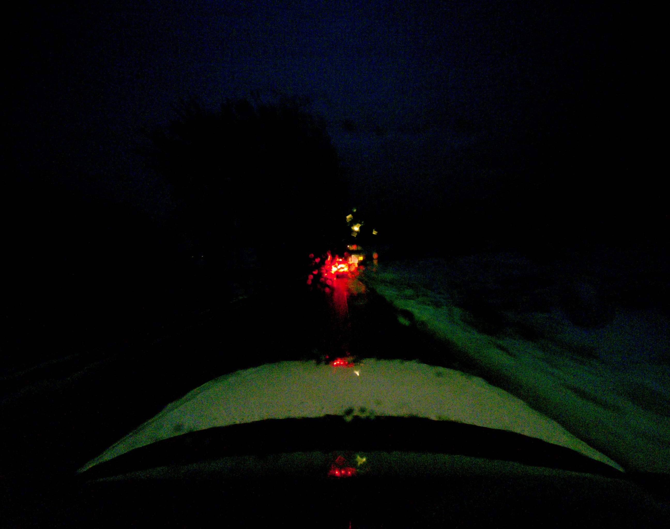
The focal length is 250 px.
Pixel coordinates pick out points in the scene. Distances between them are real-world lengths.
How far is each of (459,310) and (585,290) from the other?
21.3 ft

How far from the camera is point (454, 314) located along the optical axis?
22.4 ft

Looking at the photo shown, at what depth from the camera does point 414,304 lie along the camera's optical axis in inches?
325

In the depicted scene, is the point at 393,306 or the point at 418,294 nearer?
the point at 393,306

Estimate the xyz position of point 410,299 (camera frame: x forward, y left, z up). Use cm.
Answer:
(907, -257, -131)

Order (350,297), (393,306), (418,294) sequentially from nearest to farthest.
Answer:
1. (393,306)
2. (350,297)
3. (418,294)

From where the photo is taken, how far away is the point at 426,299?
9.65 meters

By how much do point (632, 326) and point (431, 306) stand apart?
13.8 ft

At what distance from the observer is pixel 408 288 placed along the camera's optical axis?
14512 millimetres

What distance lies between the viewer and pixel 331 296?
11.1 meters

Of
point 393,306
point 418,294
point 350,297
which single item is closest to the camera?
point 393,306

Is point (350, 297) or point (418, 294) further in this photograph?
point (418, 294)

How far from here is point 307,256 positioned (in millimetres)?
50539

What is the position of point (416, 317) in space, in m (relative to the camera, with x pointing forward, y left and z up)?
(6.36, -1.96, -1.36)

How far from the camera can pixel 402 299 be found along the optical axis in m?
9.15

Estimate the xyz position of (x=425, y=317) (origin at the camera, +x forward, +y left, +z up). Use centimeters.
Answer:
(623, -212, -134)

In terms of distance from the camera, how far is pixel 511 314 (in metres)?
7.20

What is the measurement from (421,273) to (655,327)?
2505 centimetres

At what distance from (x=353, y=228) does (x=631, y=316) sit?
147 feet

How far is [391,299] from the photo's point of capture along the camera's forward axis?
978cm

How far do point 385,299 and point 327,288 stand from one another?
5.63 m

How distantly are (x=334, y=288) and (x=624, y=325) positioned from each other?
11246mm
